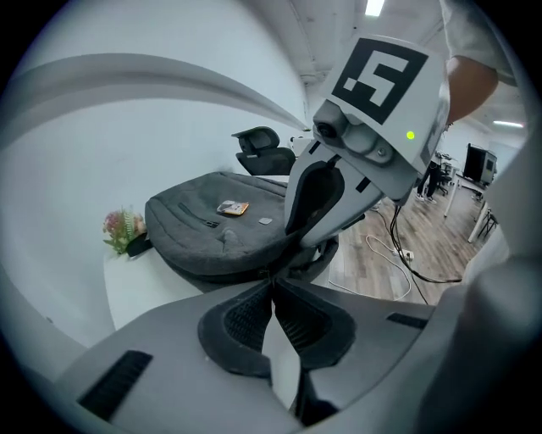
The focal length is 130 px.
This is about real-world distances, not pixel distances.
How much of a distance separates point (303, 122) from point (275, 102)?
2.144 meters

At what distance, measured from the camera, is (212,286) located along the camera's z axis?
0.117m

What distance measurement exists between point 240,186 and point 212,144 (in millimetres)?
718

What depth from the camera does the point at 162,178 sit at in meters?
0.537

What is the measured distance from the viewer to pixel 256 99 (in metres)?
1.121

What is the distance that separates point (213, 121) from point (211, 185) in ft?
2.542

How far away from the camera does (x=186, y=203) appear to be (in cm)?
27.9

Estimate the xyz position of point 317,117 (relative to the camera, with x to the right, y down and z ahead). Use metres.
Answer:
(0.037, -0.080, 0.086)

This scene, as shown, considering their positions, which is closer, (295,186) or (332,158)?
(332,158)

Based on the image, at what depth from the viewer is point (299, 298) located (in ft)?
0.232

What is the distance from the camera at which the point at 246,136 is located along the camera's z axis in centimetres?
68.8

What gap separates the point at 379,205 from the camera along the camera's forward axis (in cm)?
174.9

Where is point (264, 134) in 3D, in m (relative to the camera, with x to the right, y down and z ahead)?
(-0.042, -0.479, 0.674)

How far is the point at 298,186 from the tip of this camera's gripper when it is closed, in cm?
9.5

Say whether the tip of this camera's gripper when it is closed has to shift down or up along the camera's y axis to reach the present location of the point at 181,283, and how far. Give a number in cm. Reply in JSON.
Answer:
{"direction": "down", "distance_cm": 5.6}

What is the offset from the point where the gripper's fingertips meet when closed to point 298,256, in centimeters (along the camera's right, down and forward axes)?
(2.1, -0.9, 2.5)

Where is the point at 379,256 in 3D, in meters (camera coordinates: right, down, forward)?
(1.023, 0.384, 0.971)

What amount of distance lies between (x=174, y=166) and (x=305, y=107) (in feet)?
14.112

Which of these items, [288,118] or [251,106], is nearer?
[251,106]

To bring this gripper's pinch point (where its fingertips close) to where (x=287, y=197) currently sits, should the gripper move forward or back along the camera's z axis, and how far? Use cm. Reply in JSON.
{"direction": "forward", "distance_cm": 4.3}

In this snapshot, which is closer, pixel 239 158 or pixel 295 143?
pixel 239 158

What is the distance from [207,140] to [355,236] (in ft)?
5.364

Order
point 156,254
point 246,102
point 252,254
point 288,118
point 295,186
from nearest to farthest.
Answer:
point 252,254 → point 295,186 → point 156,254 → point 246,102 → point 288,118

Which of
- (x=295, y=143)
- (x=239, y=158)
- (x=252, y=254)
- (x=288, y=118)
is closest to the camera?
(x=252, y=254)

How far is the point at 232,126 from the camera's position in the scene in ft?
3.169

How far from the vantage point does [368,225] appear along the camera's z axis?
1.379 m

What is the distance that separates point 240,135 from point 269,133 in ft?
0.574
